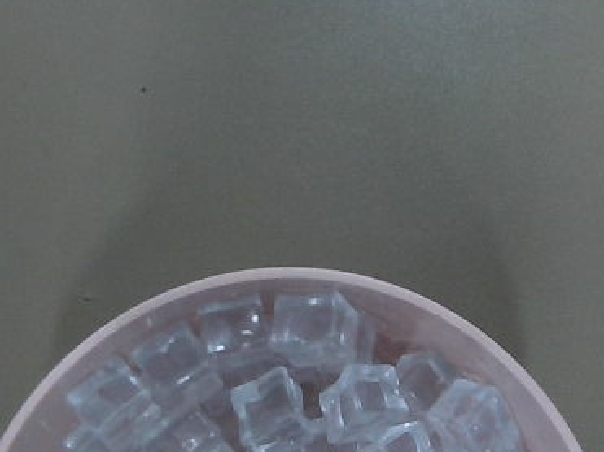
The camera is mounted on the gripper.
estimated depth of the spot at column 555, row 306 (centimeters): 32.5
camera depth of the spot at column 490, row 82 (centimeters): 33.3
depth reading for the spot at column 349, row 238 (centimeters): 33.2
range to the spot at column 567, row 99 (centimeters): 33.0
